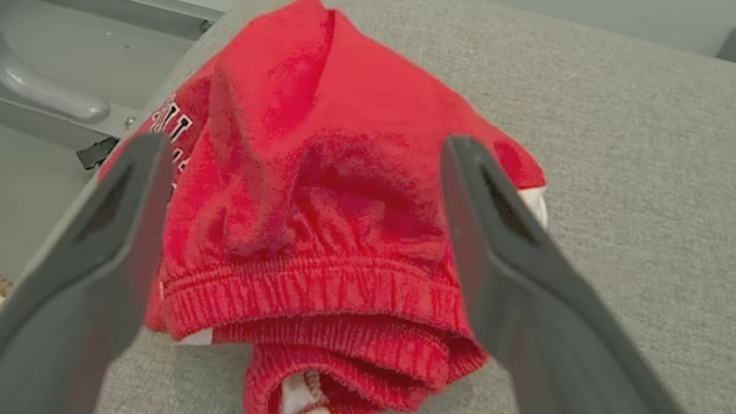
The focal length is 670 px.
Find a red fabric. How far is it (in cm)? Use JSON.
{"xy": [307, 267], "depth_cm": 20.4}
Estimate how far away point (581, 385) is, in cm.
6.6
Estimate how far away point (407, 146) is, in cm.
20.1
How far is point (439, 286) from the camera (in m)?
0.227
